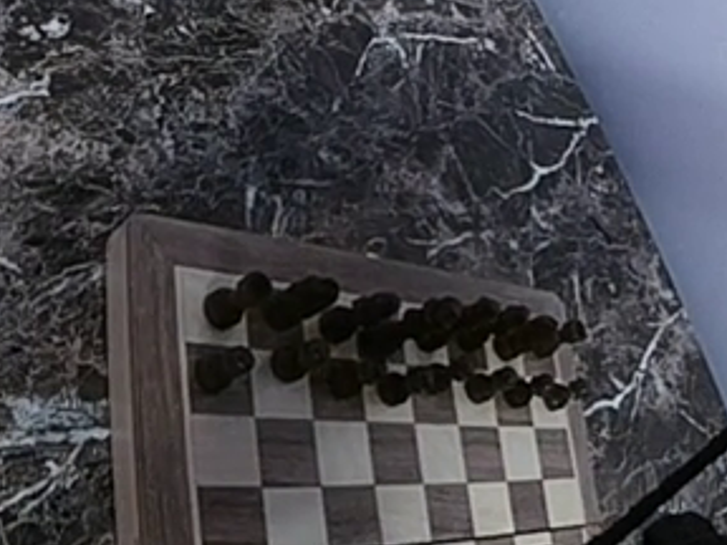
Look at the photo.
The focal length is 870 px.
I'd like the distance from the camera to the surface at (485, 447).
Approximately 44.0 cm
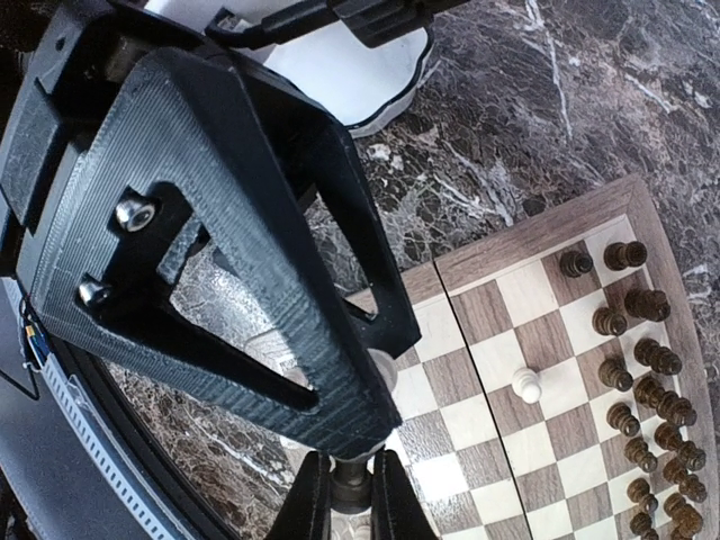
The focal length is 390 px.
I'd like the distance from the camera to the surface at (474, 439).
Approximately 21.1 cm
